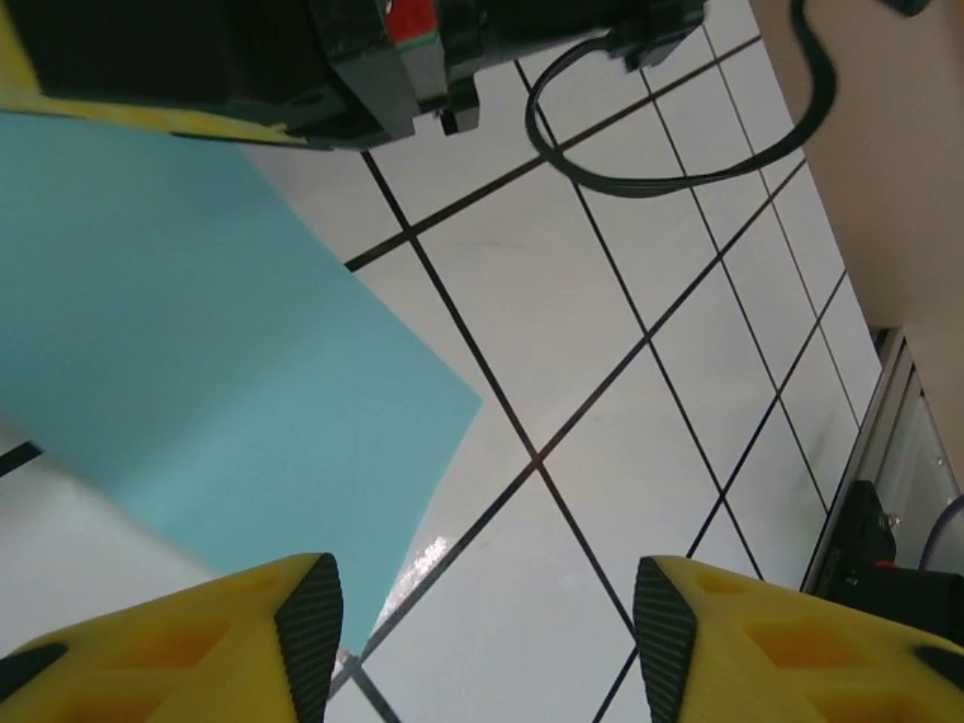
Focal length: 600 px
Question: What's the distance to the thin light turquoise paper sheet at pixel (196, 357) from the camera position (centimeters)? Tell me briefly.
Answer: Depth: 16.0 centimeters.

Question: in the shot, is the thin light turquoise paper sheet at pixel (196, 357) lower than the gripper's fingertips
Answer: No.

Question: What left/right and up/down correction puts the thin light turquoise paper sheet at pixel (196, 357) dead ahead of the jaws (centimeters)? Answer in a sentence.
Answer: That's 7.8 centimeters to the left and 0.3 centimeters up.

